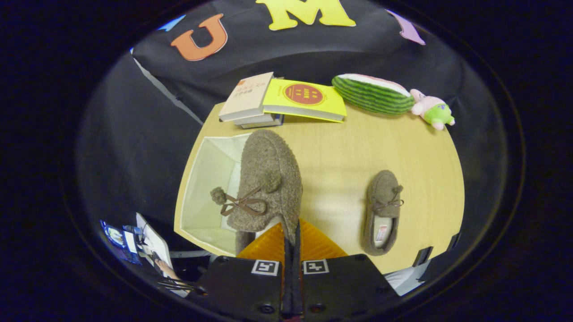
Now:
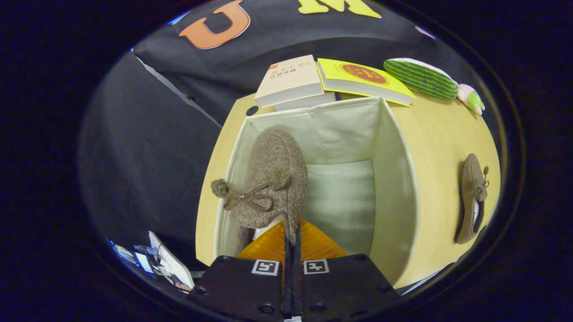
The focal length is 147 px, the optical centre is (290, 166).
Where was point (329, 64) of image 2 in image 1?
[276, 86]
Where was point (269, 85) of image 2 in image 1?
[230, 104]
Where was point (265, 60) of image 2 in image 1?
[239, 73]
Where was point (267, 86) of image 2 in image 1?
[228, 105]
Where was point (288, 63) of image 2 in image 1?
[251, 81]
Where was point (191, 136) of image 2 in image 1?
[177, 132]
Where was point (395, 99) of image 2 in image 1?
[324, 117]
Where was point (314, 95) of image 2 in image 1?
[259, 115]
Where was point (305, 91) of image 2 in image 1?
[249, 113]
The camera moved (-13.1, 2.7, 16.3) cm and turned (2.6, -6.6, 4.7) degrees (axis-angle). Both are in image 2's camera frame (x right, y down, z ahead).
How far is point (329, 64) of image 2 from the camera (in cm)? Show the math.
Match in image 1: (276, 86)
Lens distortion: too large to triangulate
Depth by eye ≈ 30.4 cm
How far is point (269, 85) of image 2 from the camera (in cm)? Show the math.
Match in image 1: (230, 104)
Lens distortion: too large to triangulate
Depth by eye ≈ 33.0 cm
